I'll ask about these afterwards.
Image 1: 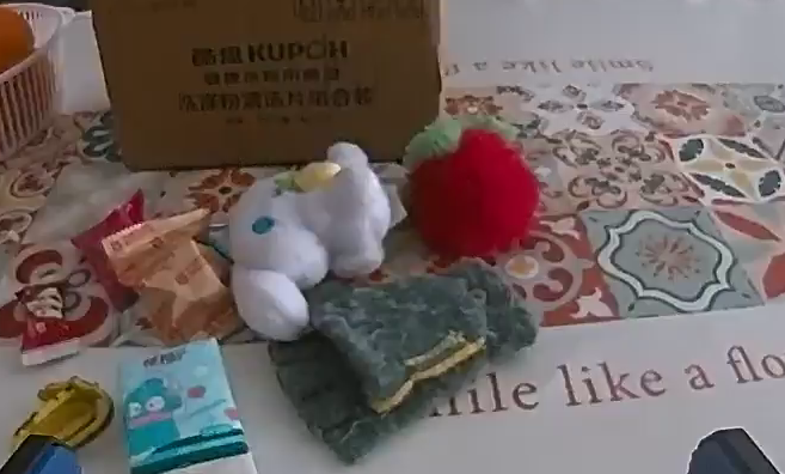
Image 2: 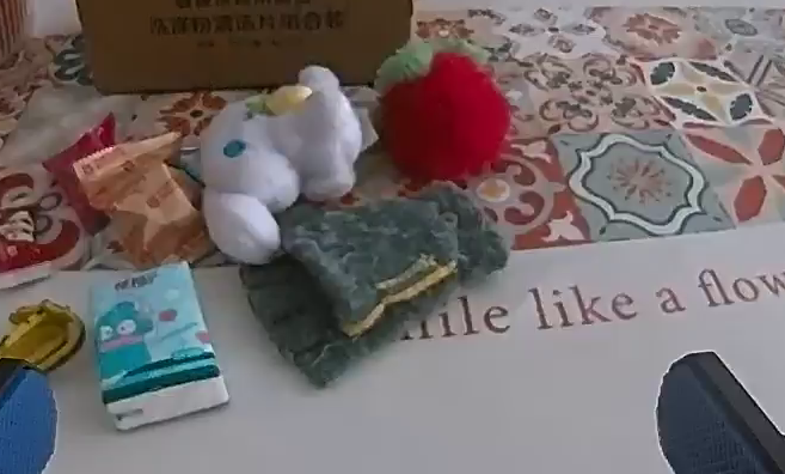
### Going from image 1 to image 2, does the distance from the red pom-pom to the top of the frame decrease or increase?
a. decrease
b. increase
a

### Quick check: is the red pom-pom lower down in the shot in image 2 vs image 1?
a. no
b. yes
a

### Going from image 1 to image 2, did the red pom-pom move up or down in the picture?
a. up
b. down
a

